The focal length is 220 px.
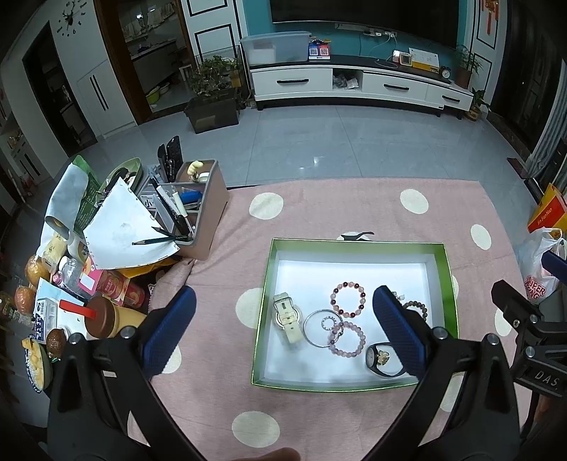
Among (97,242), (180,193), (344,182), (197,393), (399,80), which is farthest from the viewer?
(399,80)

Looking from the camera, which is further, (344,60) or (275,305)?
(344,60)

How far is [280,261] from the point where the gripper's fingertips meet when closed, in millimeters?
237

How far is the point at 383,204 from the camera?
1.375 feet

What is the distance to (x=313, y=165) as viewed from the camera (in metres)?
1.147

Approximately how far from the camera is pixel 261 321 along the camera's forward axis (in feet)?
0.826

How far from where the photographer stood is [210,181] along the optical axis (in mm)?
375

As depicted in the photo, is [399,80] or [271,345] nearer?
[271,345]

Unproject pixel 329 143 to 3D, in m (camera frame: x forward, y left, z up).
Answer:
(1.259, -0.282, 0.503)

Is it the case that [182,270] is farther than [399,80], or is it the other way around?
[399,80]

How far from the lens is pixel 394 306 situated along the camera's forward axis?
0.086 m

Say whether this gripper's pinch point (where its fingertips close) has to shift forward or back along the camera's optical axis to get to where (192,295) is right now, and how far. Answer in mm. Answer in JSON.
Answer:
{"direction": "back", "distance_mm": 26}

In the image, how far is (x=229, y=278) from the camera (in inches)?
14.13

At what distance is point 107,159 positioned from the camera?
159.4 centimetres

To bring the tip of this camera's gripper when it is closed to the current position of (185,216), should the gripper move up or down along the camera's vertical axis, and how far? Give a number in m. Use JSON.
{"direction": "up", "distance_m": 0.049}

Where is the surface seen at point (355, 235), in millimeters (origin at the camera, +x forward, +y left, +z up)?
(387, -134, -20)

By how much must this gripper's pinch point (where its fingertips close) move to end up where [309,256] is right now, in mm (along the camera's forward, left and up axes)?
(213, -42, -16)

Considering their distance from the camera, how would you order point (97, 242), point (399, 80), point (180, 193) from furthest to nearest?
point (399, 80) > point (180, 193) > point (97, 242)

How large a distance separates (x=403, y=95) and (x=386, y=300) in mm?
1918

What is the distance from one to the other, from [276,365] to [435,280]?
0.286 meters

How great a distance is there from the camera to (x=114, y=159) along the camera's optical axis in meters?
1.555

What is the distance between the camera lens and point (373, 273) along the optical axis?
0.337 m

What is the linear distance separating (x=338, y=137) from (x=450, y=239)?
110.4 centimetres

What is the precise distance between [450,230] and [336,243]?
287 mm

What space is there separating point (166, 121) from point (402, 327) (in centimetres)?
237.2

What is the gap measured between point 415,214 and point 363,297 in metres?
0.220

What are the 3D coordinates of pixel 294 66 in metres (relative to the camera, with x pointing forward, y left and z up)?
(1.252, -0.078, 1.128)
